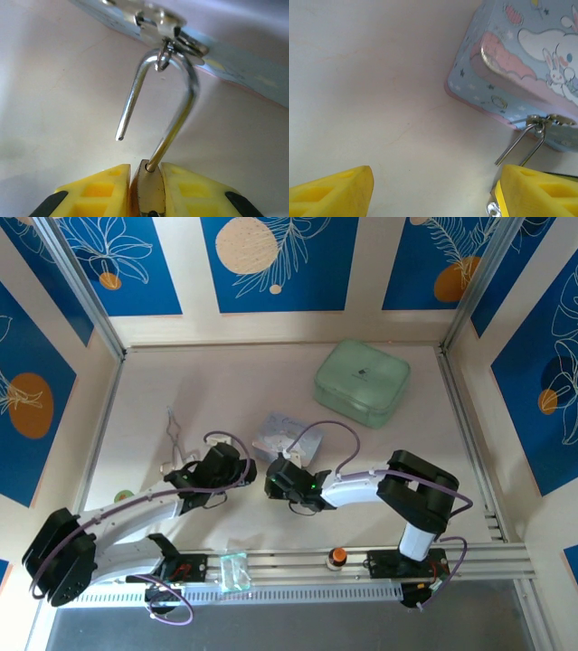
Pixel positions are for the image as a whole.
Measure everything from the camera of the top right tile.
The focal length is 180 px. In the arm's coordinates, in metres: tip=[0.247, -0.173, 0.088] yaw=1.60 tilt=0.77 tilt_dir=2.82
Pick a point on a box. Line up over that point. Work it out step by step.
Box: at (523, 58)
Spot straight below the gripper: (412, 164)
Gap right in the image: about 0.062 m
Gap up in the image: about 0.073 m
Image right, in the arm's axes = (cos(yaw), sin(yaw)) = (cos(1.60), sin(1.60)) = (-0.029, 1.000)
Image up, in the arm's axes = (-sin(yaw), cos(yaw)) = (-1.000, -0.029)
Move = gap right * image right + gap up * image up = 0.062 * (-0.029, 1.000) + 0.073 * (-1.000, -0.029) = (-0.075, 0.060) m
New position = tip + move = (0.247, -0.173) + (-0.075, 0.060) = (0.172, -0.113) m
Length of the move = sqrt((-0.075)^2 + 0.060^2) = 0.096 m
Already lined up (within 0.02 m)? 0.096 >= 0.02, so no
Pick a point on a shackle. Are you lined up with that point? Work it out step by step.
Shackle: at (522, 142)
Spot straight below the gripper: (412, 164)
Gap right in the image: about 0.124 m
Gap up in the image: about 0.020 m
Image right, in the arm's axes = (cos(yaw), sin(yaw)) = (cos(1.60), sin(1.60)) = (-0.029, 1.000)
Image up, in the arm's axes = (-sin(yaw), cos(yaw)) = (-1.000, -0.029)
Move = gap right * image right + gap up * image up = 0.124 * (-0.029, 1.000) + 0.020 * (-1.000, -0.029) = (-0.024, 0.123) m
New position = tip + move = (0.247, -0.173) + (-0.024, 0.123) = (0.223, -0.050) m
Length of the move = sqrt((-0.024)^2 + 0.123^2) = 0.125 m
Lined up (within 0.02 m)? 0.125 >= 0.02, so no
